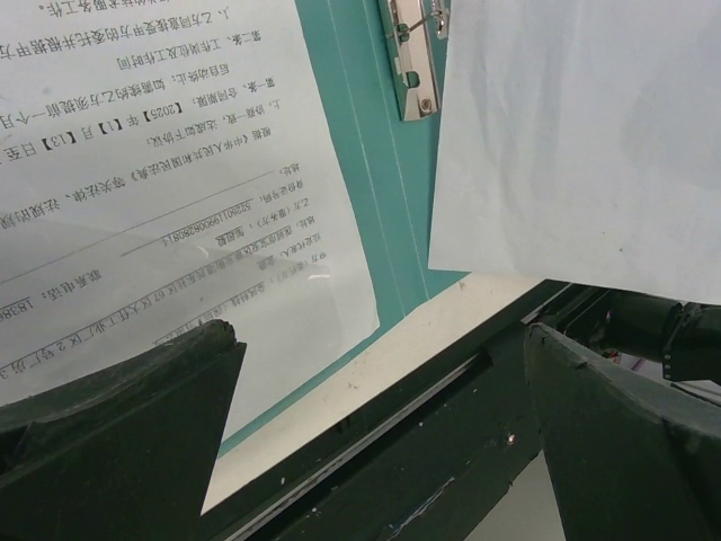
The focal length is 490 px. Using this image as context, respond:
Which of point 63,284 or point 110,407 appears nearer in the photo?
point 110,407

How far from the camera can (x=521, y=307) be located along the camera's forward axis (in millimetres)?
373

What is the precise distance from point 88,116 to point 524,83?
195 millimetres

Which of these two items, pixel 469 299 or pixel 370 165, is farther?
pixel 469 299

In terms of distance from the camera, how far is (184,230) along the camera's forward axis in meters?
0.191

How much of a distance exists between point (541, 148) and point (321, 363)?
0.533 ft

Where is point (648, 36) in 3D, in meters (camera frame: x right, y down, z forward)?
(0.133, -0.108, 0.215)

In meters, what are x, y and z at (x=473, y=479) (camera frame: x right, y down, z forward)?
(0.088, 0.161, 0.368)

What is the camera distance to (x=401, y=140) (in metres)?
0.255

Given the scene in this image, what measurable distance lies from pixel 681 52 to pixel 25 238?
0.891 feet

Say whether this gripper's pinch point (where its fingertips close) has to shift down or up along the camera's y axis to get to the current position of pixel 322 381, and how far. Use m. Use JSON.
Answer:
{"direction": "down", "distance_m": 0.038}

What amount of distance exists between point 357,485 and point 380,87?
221 mm

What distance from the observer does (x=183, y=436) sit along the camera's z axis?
0.378 ft

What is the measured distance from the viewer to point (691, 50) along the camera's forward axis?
20.9 cm

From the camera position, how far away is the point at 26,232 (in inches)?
6.27

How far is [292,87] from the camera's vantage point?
20.9 cm

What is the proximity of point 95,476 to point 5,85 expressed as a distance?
0.412 ft

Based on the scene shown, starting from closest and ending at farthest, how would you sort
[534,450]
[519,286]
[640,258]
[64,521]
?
[64,521]
[640,258]
[519,286]
[534,450]

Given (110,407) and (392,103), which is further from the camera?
(392,103)

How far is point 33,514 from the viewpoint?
7.0 centimetres

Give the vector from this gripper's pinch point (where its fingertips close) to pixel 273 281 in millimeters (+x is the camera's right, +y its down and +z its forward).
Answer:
(-44, -14, 71)

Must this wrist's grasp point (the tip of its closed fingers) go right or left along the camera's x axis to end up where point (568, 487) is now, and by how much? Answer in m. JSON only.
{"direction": "right", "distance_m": 0.042}

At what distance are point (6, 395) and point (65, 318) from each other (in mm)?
29

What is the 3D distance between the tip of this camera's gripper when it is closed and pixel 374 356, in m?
0.129

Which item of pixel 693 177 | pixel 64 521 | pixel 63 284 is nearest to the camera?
pixel 64 521

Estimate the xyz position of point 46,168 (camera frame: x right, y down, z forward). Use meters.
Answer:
(-0.098, -0.032, 0.159)

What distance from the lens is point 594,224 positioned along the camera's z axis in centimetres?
26.8
